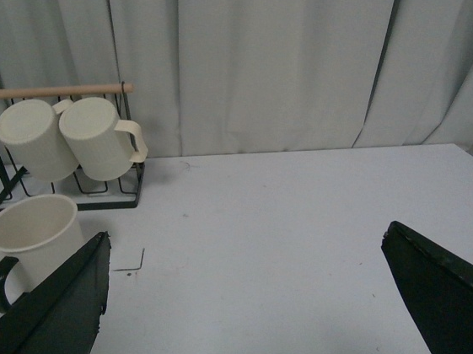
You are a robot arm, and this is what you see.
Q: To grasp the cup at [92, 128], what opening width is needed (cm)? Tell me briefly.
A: Just about 8.5 centimeters.
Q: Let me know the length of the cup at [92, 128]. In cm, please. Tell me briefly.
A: 11.9 centimeters or so.
